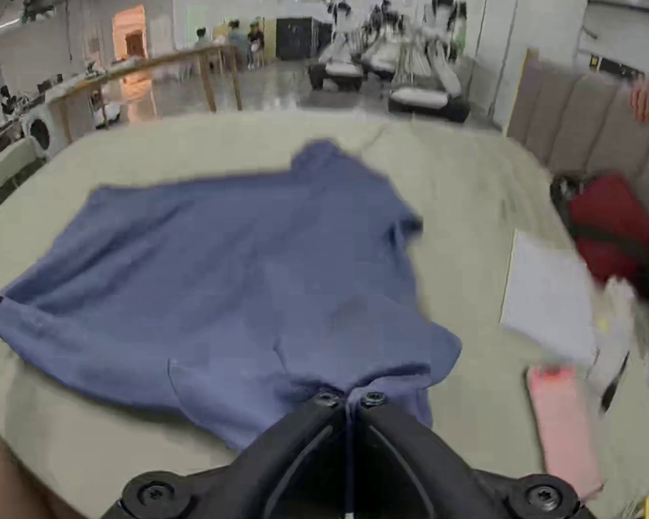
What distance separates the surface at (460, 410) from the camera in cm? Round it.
The camera depth at the surface at (460, 410) is 22cm.
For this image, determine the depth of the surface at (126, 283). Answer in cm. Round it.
The range from the camera to the surface at (126, 283) is 30cm.
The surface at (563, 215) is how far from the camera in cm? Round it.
The photo places the surface at (563, 215) at a depth of 43cm.
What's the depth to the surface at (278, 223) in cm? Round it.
The z-distance from the camera to the surface at (278, 223) is 41cm.
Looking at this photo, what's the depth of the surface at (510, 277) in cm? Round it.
The camera depth at the surface at (510, 277) is 33cm.
